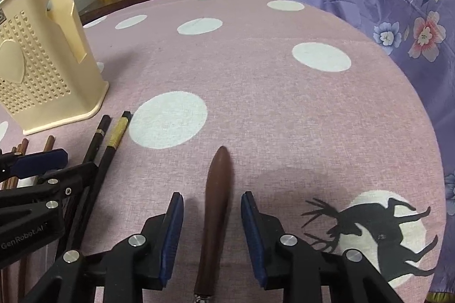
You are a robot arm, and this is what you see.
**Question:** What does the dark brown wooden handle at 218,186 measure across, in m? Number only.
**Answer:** 0.013

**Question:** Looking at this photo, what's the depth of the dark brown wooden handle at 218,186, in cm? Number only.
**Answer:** 13.5

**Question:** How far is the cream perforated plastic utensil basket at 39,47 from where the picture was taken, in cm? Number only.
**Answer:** 13.7

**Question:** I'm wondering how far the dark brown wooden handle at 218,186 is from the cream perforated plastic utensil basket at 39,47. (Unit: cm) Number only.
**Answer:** 18.8

